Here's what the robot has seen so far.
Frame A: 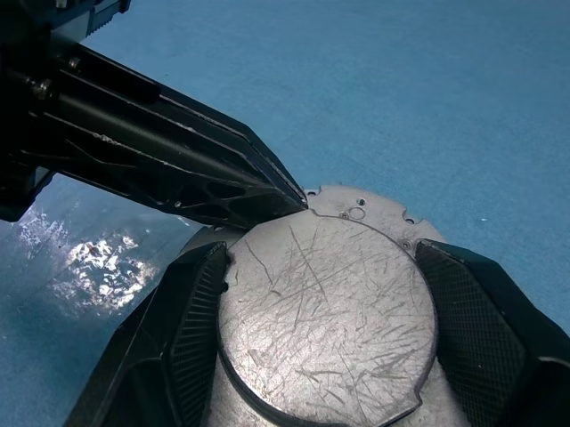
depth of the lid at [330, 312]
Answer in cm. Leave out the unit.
8.4

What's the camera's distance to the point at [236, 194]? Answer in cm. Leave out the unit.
9.3

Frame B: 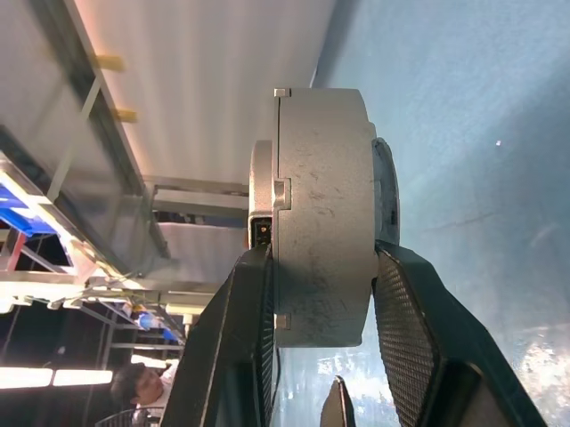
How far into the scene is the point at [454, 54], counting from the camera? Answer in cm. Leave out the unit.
22.5

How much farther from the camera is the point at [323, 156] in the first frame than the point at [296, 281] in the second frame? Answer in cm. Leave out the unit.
9.1

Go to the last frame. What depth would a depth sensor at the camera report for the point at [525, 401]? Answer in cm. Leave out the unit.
5.4

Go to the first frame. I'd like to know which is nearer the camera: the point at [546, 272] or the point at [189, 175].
point at [189, 175]

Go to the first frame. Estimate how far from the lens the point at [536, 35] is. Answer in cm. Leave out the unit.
24.7

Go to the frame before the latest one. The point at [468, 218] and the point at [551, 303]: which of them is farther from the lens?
point at [468, 218]

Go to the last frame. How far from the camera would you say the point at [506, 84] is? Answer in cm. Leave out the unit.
17.8

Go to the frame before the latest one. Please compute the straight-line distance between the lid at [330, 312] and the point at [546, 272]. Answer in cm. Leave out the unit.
10.8

